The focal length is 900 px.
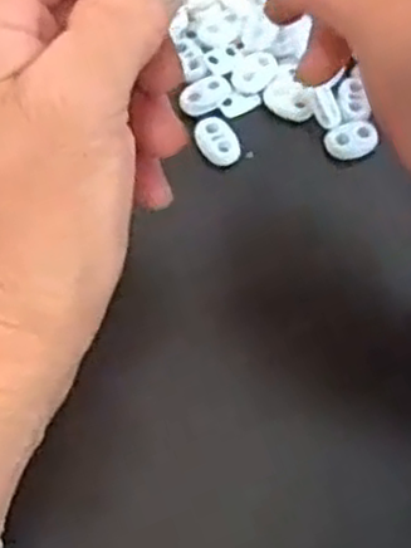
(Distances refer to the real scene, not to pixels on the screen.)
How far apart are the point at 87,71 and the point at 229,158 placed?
0.151 metres

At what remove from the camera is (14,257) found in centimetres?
22.0

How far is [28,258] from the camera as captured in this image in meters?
0.219

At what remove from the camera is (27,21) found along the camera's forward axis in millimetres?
229

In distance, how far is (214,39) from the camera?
386 mm

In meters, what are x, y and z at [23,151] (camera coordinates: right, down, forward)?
(-0.044, -0.029, 0.214)

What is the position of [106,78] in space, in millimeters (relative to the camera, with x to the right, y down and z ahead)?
(-25, -49, 223)

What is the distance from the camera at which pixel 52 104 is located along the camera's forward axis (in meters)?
0.216

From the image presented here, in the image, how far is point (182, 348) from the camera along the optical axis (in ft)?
1.459

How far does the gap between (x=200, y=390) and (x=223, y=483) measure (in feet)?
0.150

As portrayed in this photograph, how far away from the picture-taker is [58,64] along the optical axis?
0.219 m

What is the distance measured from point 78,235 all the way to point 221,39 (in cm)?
19.1

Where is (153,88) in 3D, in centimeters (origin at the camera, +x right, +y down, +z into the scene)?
(-1.6, -5.6, 26.9)

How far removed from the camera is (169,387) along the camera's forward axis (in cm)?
44.7

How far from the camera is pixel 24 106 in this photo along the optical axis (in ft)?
0.702

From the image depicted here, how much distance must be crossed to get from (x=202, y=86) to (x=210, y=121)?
0.018m
